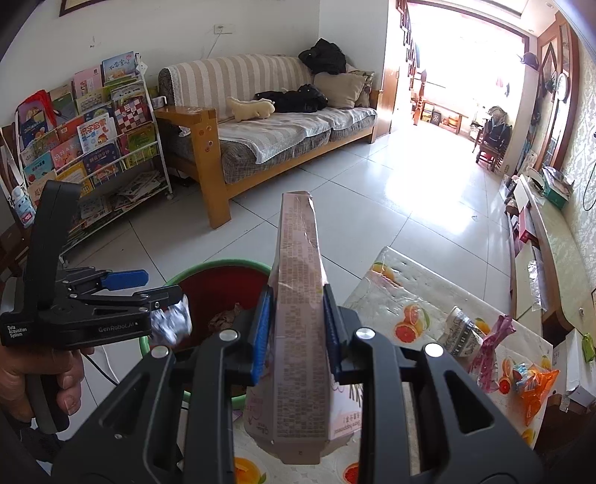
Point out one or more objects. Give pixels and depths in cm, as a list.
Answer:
- tall pink carton (298, 297): 10.7 cm

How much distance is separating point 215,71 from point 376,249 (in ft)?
4.763

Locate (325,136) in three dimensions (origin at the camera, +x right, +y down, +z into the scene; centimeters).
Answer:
(18.7, -63.7, 140.6)

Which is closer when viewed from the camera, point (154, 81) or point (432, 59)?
point (154, 81)

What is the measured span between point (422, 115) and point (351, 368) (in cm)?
506.9

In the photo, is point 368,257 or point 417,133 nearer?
point 368,257

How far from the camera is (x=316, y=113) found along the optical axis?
1532 millimetres

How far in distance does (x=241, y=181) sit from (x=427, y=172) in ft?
5.449

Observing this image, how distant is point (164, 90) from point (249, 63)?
25.27 inches

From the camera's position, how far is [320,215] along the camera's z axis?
123.9cm

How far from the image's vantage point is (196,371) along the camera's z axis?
57 millimetres

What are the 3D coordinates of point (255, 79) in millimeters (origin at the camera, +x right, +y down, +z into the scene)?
(-300, -1132, 1398)

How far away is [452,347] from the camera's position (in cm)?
26.8

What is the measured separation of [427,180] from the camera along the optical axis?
1.672m

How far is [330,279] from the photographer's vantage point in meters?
0.929

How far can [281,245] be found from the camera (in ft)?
0.430

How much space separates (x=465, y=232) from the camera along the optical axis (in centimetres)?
119.5

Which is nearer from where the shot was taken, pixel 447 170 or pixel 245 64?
pixel 245 64
